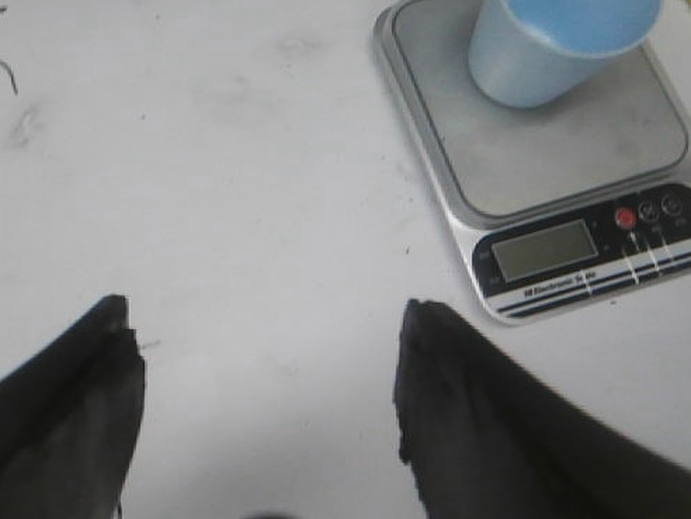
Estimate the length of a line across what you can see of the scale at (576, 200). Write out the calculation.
True size ≈ 14.4 cm
Opposite edges: (432, 183), (668, 85)
Size in the image = √((668 - 432)² + (183 - 85)²) = 256 px
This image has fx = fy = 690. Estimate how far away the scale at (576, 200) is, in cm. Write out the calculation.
Distance from the camera = focal length · true size / size in the image = 690 · 14.4 / 256 = 38.8 cm
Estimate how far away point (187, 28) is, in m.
0.436
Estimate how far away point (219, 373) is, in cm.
37.0
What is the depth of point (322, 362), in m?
0.374
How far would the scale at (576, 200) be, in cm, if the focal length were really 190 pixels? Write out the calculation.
Distance from the camera = focal length · true size / size in the image = 190 · 14.4 / 256 = 10.7 cm
